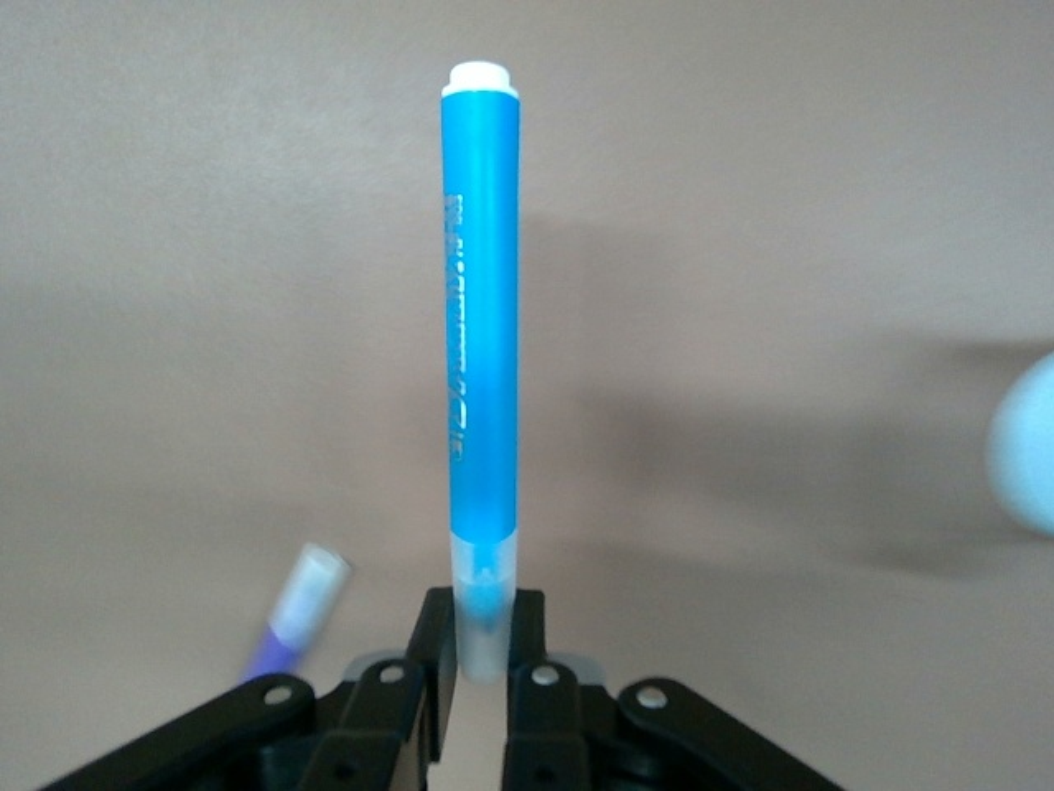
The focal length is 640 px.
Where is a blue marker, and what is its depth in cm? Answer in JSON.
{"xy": [481, 102], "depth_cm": 11.1}
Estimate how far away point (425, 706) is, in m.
0.122
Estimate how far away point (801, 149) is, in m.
0.219
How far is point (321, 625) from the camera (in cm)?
25.2
